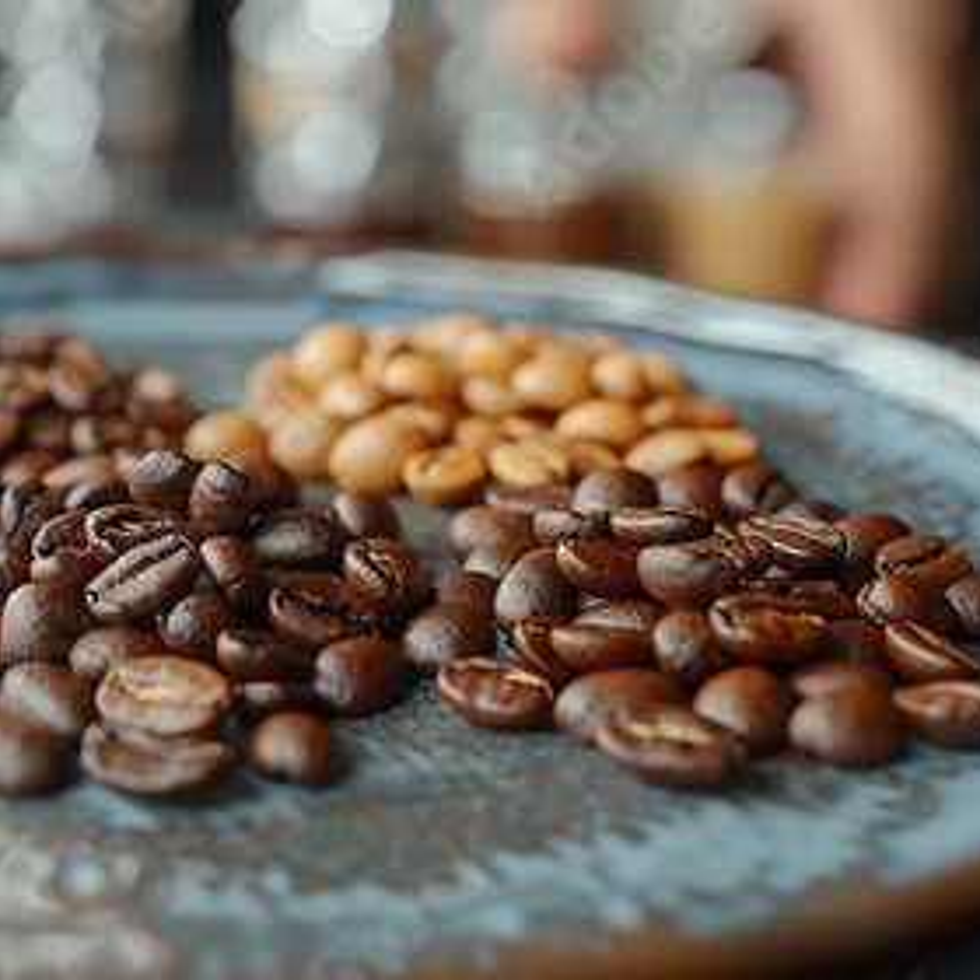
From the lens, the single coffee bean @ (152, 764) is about 199 mm away.
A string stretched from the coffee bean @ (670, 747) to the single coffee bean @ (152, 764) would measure 41 mm.
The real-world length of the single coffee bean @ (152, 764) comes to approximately 12 mm.
